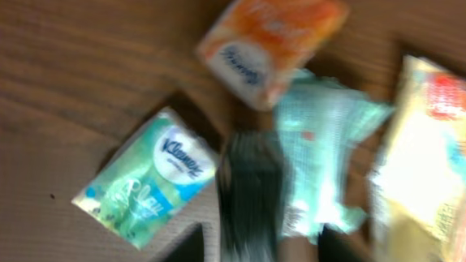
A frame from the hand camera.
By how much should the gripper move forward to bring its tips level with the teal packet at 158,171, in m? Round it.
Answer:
roughly 0.05 m
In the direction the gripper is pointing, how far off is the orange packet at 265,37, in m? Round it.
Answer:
roughly 0.09 m
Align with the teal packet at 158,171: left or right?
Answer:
left
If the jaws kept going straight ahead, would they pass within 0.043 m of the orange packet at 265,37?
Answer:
no
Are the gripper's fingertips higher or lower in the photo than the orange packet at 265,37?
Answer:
lower
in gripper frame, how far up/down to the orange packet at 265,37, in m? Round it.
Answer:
up by 0.06 m
